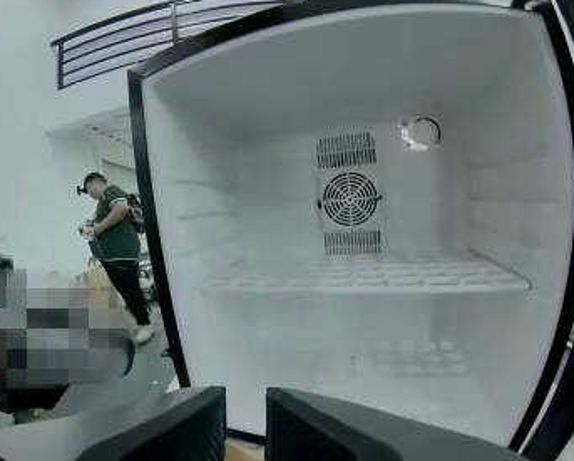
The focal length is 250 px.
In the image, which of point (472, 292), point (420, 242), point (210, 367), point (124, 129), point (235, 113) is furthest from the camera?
point (124, 129)

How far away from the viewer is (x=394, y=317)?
0.40m

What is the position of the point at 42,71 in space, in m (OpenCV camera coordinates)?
(-2.799, -2.082, 2.021)

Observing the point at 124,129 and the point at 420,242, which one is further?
the point at 124,129

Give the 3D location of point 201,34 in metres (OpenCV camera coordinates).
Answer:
(-0.072, -0.187, 0.205)

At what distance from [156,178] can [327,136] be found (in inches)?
10.49

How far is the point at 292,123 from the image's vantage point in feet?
1.32

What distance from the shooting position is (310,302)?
0.43 metres

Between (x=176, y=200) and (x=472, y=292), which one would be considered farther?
(x=176, y=200)

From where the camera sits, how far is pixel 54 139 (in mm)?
2347

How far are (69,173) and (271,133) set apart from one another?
11.911ft

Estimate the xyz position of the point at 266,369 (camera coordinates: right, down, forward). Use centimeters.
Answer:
(-2.7, 21.9, 36.5)

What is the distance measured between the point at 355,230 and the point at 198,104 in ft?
0.93

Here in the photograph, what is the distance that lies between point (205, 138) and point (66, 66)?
3841mm

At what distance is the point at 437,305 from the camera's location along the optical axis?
0.38 m

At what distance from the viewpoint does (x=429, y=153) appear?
36.3cm

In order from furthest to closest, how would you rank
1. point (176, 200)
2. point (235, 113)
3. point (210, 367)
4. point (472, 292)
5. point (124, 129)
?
point (124, 129) > point (235, 113) > point (210, 367) > point (176, 200) > point (472, 292)

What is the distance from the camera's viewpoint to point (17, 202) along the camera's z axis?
69.18 inches

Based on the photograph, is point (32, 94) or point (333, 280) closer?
point (333, 280)

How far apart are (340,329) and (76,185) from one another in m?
3.84

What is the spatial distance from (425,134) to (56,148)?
12.309 feet

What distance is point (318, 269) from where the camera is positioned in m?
0.34

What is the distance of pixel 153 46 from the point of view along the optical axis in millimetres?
2410
